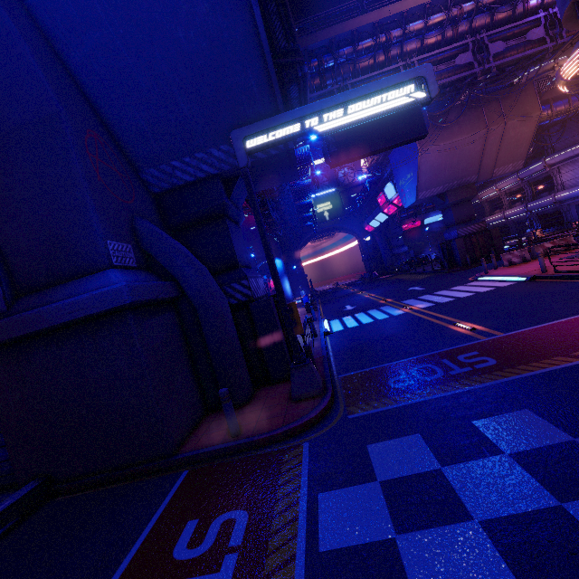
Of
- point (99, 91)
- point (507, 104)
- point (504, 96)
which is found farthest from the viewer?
point (507, 104)

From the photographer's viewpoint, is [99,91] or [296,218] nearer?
[99,91]

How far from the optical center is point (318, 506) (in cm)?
410

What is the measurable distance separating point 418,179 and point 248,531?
95.4 ft

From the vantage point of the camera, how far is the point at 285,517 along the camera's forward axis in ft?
13.3

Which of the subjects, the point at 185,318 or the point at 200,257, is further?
the point at 200,257

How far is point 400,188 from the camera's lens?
102 ft

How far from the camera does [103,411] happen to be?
6.52 meters

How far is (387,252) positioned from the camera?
5375cm

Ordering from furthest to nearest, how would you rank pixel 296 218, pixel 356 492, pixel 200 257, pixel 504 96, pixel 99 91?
pixel 296 218 → pixel 504 96 → pixel 200 257 → pixel 99 91 → pixel 356 492

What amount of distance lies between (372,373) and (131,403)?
623 cm

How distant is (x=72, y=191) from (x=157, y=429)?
585 cm

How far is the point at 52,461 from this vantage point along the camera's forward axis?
6.68 metres

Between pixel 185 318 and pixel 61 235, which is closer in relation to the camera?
pixel 61 235

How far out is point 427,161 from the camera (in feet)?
83.8

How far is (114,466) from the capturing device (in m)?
6.55

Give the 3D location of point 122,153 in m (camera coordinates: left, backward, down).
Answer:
(5.06, -8.77, -4.13)

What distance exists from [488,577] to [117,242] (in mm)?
8677

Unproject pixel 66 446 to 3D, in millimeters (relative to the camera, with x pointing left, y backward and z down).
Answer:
(5112, -6637, 3598)

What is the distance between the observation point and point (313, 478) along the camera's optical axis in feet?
15.4

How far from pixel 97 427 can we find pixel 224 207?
23.7 feet

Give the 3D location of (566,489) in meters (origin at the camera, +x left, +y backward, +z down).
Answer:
(-3.17, -3.31, 2.29)

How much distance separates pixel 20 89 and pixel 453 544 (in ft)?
36.8
